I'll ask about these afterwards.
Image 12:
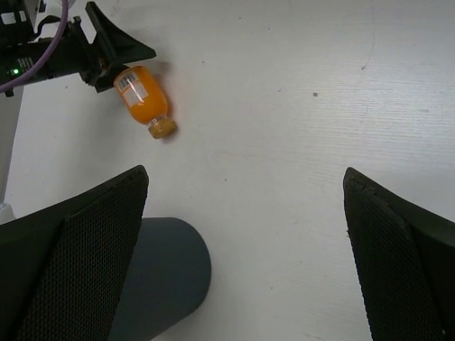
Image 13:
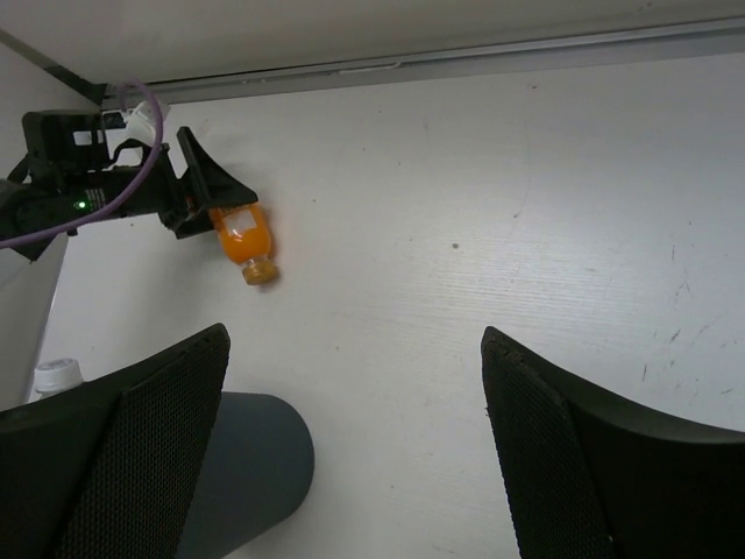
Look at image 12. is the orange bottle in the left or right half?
left

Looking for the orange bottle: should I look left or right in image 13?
left

